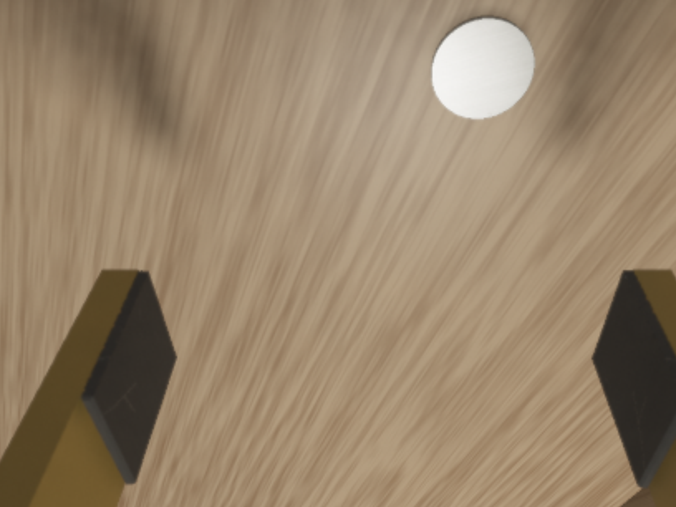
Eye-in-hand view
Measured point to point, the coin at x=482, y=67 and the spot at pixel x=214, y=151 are 6.8 cm apart.
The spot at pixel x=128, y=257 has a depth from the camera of 17.4 cm.
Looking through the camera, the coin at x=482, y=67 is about 13.2 cm away.
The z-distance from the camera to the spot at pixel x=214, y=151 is 15.1 cm.
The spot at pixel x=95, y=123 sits 14.8 cm from the camera.
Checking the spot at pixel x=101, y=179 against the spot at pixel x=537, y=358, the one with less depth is the spot at pixel x=101, y=179.
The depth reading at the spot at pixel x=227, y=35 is 13.3 cm.
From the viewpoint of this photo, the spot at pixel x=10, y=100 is 14.6 cm away.
